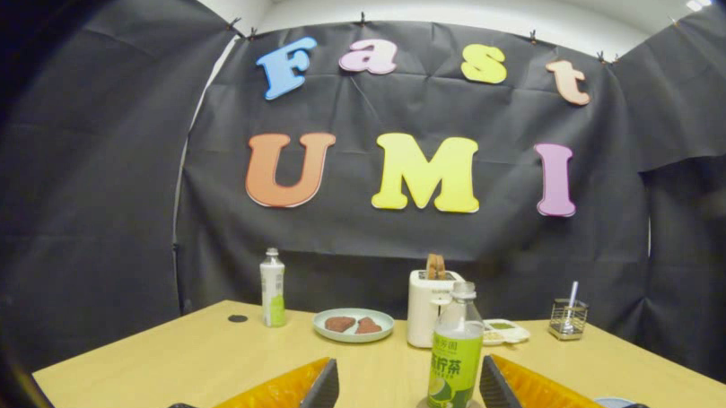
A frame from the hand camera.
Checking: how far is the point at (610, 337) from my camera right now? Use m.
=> 0.436
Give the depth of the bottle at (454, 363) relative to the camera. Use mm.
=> 265
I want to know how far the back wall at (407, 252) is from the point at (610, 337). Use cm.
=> 64.9
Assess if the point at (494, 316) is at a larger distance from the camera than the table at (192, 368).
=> yep
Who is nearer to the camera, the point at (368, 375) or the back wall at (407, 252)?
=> point at (368, 375)
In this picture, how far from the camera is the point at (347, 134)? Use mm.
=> 940
